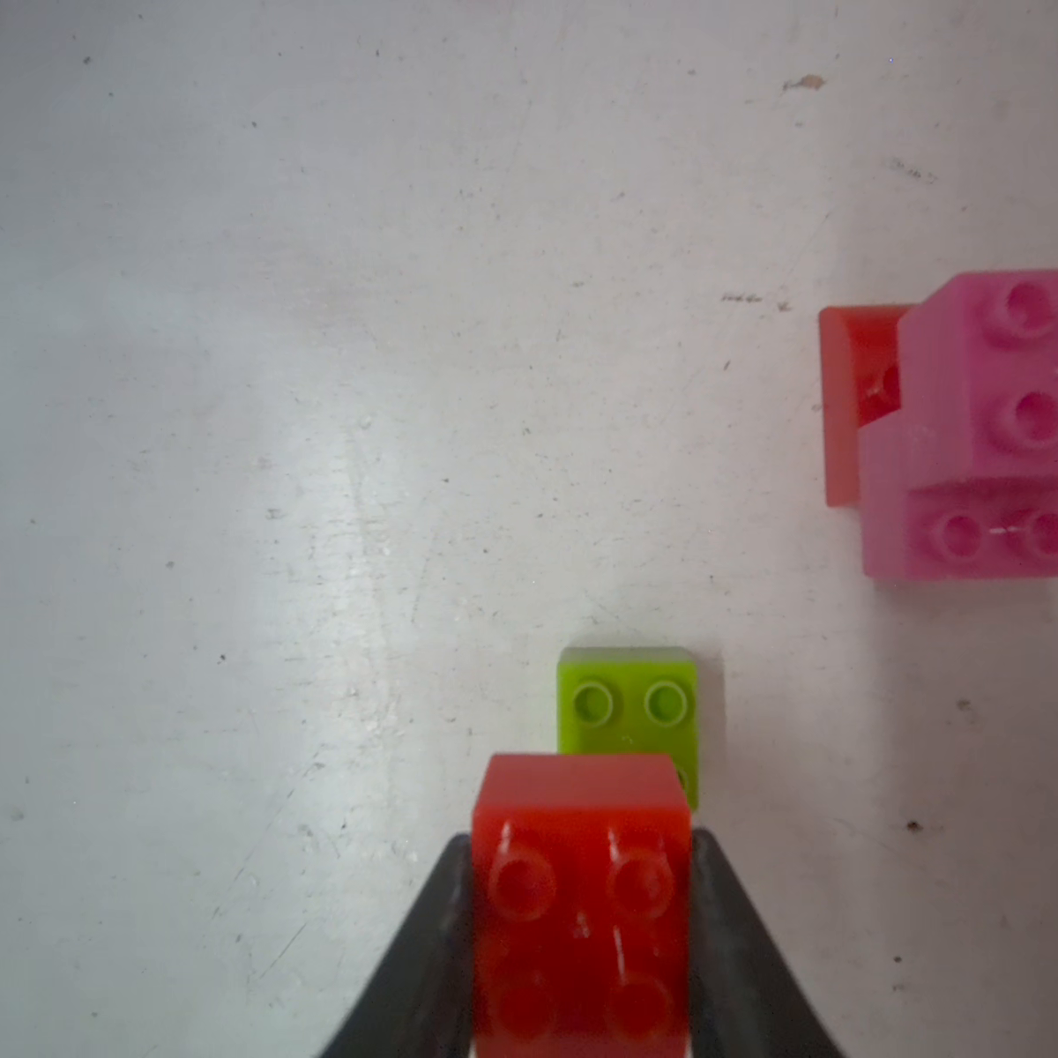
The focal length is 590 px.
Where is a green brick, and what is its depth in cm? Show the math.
Pixel: (625, 692)
Edge pixels: (558, 728), (696, 728)
Size in pixels = 696 - 558 = 138 px
Physical size ≈ 3.1 cm
Depth = focal length × physical size / size in pixels = 590 × 3.1 / 138 = 13.3 cm
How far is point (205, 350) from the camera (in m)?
0.156
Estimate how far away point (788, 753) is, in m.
0.151
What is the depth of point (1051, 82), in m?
0.156
